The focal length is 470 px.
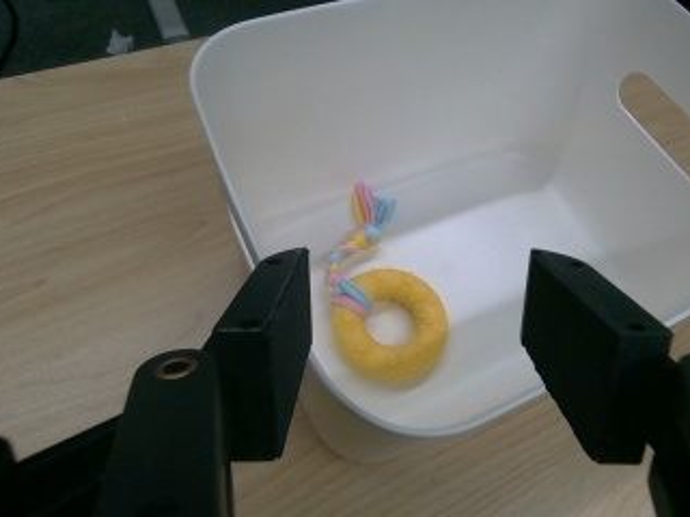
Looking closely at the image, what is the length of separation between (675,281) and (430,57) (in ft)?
0.665

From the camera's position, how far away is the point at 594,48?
28.5 centimetres

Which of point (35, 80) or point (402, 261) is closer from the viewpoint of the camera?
point (402, 261)

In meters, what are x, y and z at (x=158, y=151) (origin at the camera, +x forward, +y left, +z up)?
(0.345, 0.134, 0.077)

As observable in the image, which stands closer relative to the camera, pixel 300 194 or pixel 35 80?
pixel 300 194

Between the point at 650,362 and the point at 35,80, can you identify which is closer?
the point at 650,362

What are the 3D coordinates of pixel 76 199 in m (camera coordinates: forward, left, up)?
(0.320, 0.177, 0.039)

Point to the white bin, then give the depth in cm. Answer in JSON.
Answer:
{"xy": [477, 130], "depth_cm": 34.0}

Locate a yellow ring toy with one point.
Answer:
(391, 324)

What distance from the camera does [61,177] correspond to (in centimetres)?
32.7

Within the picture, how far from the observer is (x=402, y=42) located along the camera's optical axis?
0.241 metres

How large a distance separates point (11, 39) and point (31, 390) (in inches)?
54.81

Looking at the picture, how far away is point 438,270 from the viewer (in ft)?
1.044

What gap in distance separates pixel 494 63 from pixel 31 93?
1.091 ft

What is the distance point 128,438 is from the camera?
0.057 meters

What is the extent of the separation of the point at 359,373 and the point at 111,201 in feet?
0.659

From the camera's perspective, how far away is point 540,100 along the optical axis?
0.321 m

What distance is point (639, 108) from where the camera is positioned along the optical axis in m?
0.432

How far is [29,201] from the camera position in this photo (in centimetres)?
31.6
